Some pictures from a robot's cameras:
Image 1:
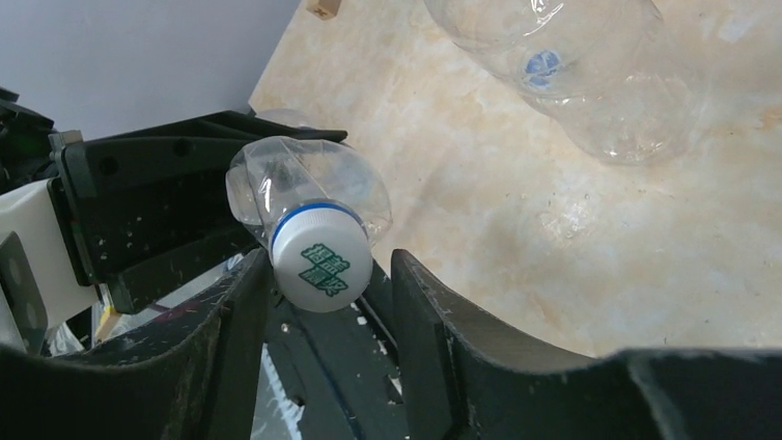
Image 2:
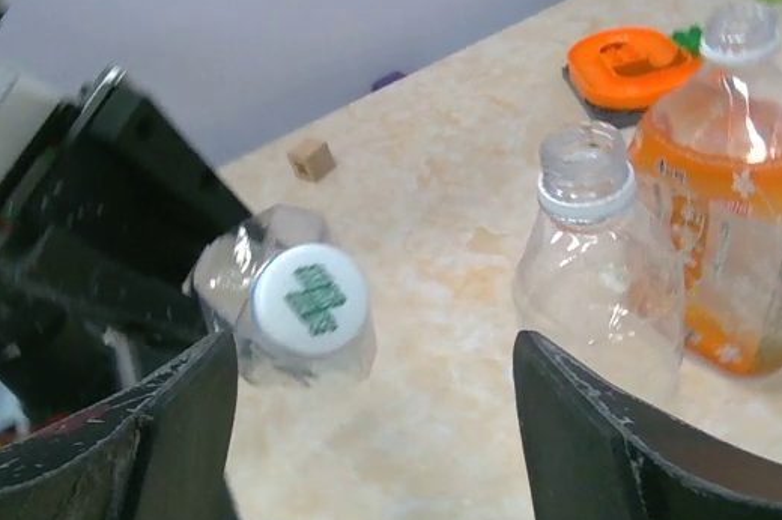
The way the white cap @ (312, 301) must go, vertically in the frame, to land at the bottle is up.
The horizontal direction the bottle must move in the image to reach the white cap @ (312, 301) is left.
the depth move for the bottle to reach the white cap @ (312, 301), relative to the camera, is closer
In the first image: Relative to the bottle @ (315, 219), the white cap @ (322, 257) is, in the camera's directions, 2 mm right, 11 mm down and 0 mm back.
